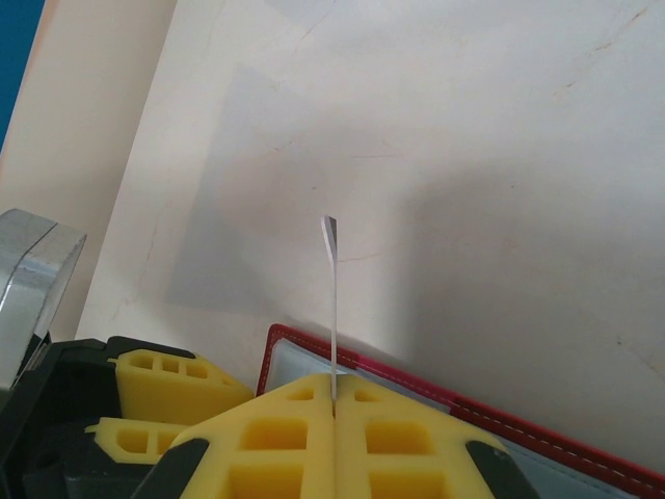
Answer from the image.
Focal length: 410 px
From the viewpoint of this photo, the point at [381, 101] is 18.1 cm away.
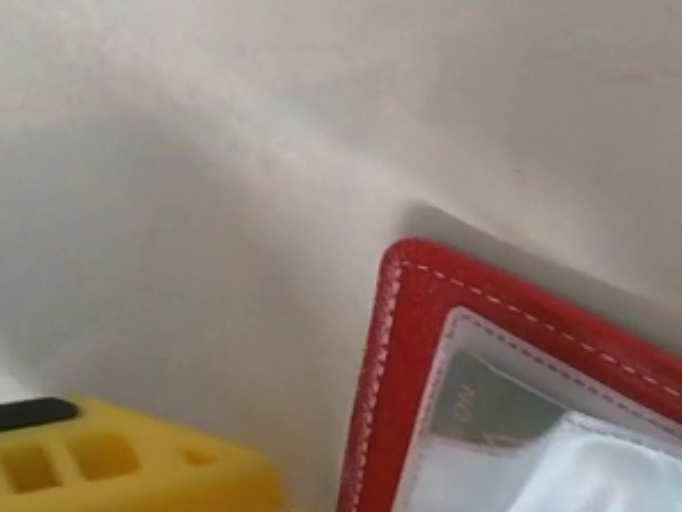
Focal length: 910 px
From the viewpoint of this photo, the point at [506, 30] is 11.9 cm away.
